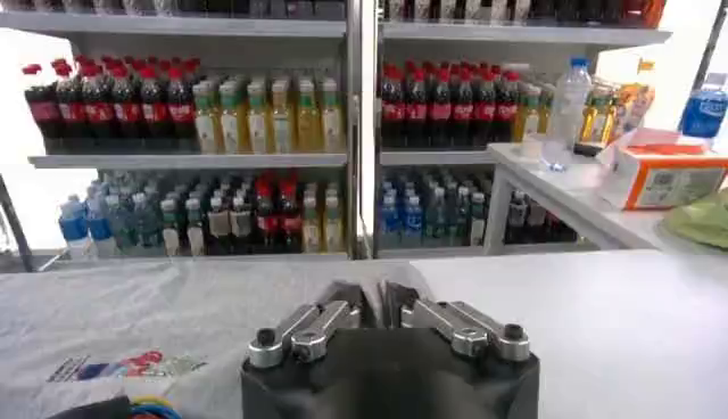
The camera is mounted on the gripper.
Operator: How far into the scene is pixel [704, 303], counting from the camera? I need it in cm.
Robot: approximately 37.3 cm
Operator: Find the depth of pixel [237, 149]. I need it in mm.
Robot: approximately 1098 mm
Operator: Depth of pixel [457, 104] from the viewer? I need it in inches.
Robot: approximately 44.2 in
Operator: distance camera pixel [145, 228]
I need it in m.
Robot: approximately 1.149 m
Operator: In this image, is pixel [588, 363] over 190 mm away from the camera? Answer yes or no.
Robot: yes
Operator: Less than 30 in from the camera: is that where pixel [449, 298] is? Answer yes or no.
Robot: yes
